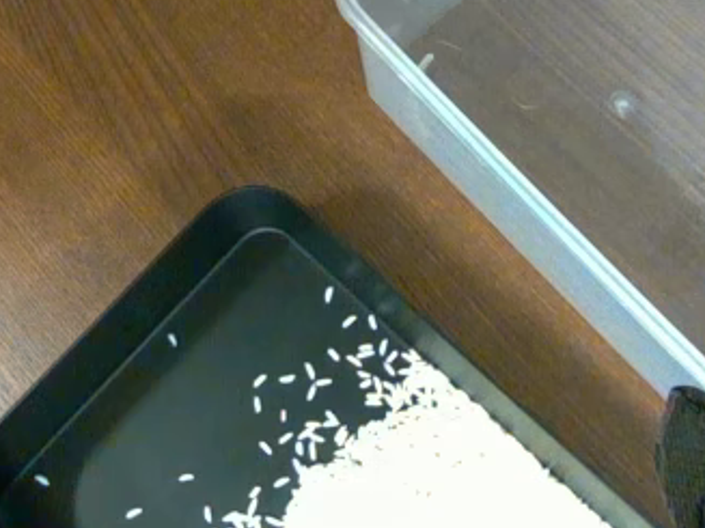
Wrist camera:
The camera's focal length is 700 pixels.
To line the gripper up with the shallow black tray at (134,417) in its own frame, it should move 7.9 cm left and 14.2 cm down.
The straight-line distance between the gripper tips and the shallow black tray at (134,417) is 21.8 cm.
